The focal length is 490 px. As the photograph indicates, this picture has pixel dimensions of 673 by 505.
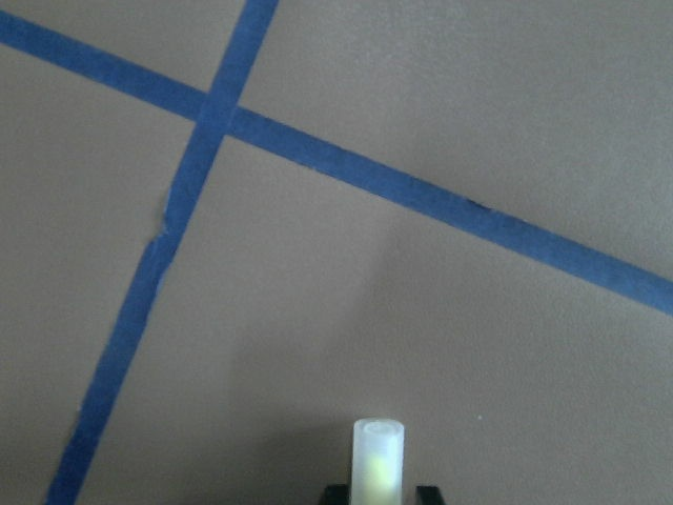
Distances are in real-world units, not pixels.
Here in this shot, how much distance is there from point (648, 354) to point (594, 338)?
18 millimetres

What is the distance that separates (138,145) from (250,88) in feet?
0.135

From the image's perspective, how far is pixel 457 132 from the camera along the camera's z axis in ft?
0.516

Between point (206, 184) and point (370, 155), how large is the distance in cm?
5.4

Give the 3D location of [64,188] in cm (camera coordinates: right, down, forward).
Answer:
(-9.0, -2.0, 16.0)

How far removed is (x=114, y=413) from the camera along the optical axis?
160mm

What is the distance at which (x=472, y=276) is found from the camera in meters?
0.158

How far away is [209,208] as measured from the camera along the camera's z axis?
15.9 cm

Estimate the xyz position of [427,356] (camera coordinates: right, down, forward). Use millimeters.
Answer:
(29, 34, 158)

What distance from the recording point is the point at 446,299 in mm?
158

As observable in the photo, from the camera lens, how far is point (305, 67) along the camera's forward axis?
15.8 centimetres

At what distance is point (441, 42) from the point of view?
6.18 inches

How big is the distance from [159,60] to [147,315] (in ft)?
0.273

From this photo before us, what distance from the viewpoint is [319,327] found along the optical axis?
0.159 meters

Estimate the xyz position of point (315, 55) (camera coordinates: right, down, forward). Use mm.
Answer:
(-7, -63, 158)

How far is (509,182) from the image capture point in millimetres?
157

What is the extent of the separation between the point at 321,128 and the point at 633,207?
0.104 meters

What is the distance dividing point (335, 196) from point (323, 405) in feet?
0.225
